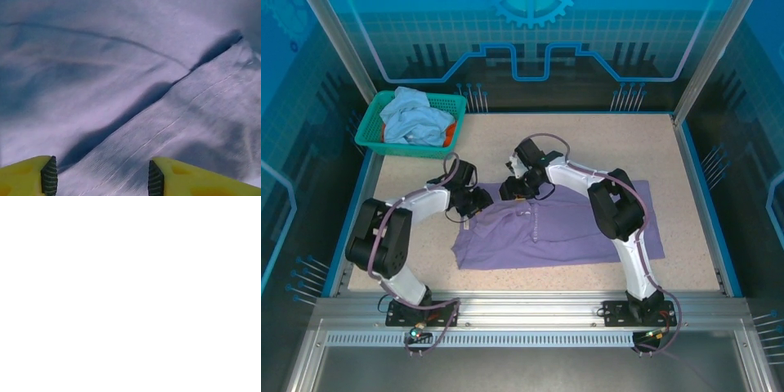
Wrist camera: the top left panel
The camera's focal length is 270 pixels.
Guess how far the spot at (116, 156) is from the lens. Answer in inches. Number only.
5.3
Camera-to-folded sleeve hem located at (179, 114) range (inches)? Number only.
5.8
depth of the spot at (0, 93)
Answer in inches. Number only.
4.2
Camera-to-spot at (16, 107) range (inches)? Number only.
4.4
